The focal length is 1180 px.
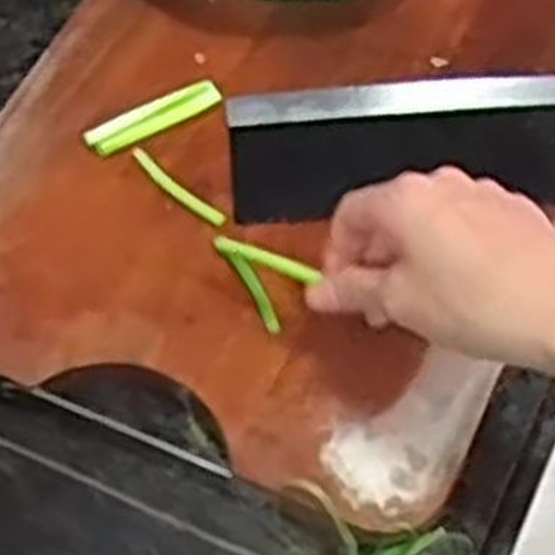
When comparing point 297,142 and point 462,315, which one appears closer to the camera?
point 462,315

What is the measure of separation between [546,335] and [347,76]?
0.885 ft

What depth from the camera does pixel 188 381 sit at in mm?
530

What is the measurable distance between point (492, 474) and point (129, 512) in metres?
0.17

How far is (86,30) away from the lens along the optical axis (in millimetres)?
637

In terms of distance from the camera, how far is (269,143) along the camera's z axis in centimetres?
60.9

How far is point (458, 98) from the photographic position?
0.62 metres

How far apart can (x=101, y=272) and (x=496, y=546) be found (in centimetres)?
22.2

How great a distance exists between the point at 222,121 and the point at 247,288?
100mm

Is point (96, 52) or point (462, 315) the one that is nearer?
point (462, 315)

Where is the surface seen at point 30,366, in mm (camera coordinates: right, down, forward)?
(-111, 40, 534)

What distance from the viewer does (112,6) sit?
64.4 cm

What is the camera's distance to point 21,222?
573 mm

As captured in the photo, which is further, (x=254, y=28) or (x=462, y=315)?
(x=254, y=28)

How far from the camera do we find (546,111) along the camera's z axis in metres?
0.61

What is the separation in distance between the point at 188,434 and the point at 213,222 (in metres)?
0.10

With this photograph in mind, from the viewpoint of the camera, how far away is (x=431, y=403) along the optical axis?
0.52 meters

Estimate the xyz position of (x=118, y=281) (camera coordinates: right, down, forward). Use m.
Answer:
(-0.074, 0.002, 0.559)

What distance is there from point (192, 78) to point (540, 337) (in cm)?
29.0

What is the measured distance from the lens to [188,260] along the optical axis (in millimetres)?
562

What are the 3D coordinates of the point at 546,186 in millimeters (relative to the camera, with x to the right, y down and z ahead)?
(135, -46, 587)
